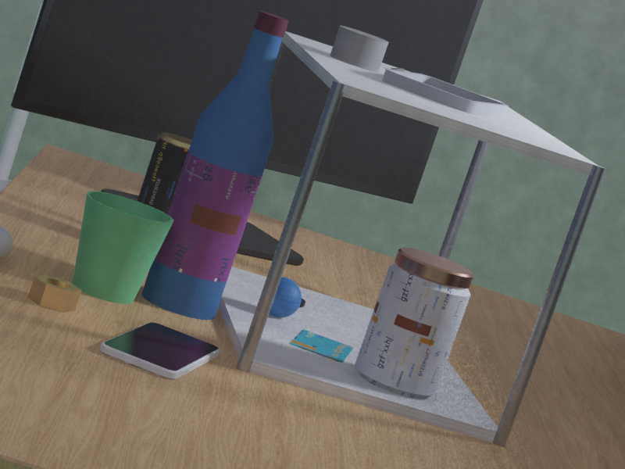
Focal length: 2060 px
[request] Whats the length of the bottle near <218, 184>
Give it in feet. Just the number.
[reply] 1.0
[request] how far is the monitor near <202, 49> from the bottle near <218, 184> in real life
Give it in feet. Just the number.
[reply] 1.5
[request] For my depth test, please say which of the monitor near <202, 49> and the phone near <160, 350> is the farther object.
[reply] monitor
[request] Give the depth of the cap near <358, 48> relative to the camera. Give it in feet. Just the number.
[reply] 6.8
